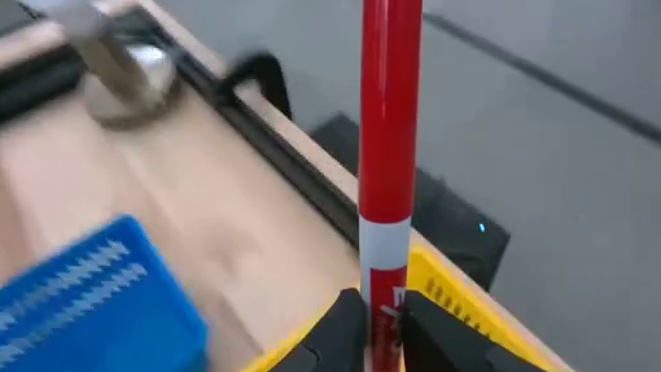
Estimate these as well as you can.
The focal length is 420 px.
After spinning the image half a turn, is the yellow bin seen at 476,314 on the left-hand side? Yes
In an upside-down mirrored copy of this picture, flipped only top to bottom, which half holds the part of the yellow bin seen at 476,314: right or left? Right
